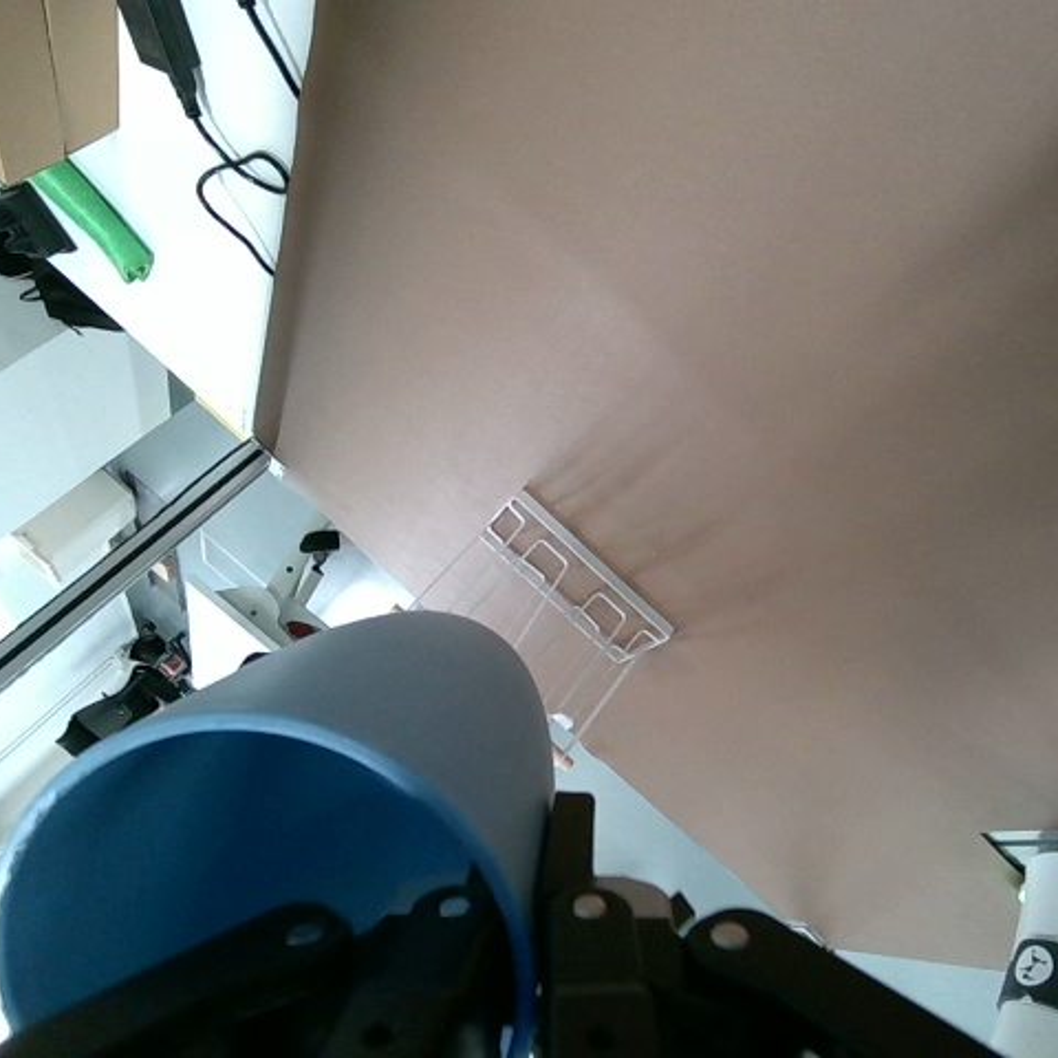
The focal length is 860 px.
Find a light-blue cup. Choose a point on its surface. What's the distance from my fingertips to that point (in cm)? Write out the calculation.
Where the fingertips would meet: at (549, 842), depth ≈ 16.4 cm
Light-blue cup: at (371, 761), depth ≈ 10.9 cm
Forward = object depth - fingertip depth = 10.9 - 16.4 = -5.5 cm
Right of the fingertips ≈ -1.9 cm
Down from the fingertips ≈ -3.0 cm
Distance = sqrt(forward^2 + right^2 + down^2) = sqrt((-5.5)^2 + (-1.9)^2 + (-3.0)^2) = 6.5 cm
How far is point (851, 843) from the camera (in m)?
1.04
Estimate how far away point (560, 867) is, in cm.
13.0
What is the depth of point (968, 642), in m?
0.68
